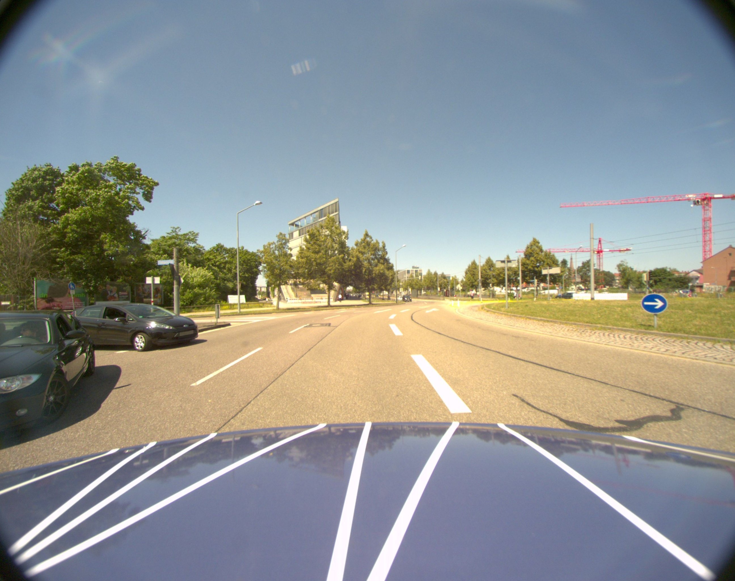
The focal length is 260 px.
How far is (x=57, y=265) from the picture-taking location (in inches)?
895

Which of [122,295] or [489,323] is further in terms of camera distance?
[122,295]

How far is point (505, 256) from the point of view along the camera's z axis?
74313 millimetres

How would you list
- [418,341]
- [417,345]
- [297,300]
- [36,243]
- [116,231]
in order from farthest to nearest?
[297,300]
[116,231]
[36,243]
[418,341]
[417,345]

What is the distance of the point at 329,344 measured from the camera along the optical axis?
8457 mm

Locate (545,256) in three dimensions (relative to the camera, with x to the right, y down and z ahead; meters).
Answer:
(41.27, -8.50, 60.35)

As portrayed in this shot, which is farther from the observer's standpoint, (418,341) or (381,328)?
(381,328)

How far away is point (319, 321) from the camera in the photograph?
15.8 m

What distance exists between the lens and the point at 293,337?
1000cm

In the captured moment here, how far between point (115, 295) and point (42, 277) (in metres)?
5.26

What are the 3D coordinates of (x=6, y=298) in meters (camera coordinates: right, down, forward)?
(-27.85, 0.37, 19.84)

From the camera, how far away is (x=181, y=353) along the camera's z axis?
309 inches

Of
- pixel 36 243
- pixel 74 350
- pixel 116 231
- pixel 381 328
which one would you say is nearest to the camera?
pixel 74 350

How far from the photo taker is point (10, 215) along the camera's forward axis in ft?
75.7

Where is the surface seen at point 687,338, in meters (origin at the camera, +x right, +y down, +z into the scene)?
(8.41, 1.20, 6.82)

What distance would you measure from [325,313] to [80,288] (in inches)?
904

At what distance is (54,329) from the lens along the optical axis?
436cm

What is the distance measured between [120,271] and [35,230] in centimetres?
606

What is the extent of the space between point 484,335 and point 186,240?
61.7 meters

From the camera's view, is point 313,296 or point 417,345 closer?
point 417,345

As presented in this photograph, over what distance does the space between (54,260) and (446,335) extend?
115 feet

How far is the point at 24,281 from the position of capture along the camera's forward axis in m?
21.2

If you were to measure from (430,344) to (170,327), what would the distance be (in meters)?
8.08
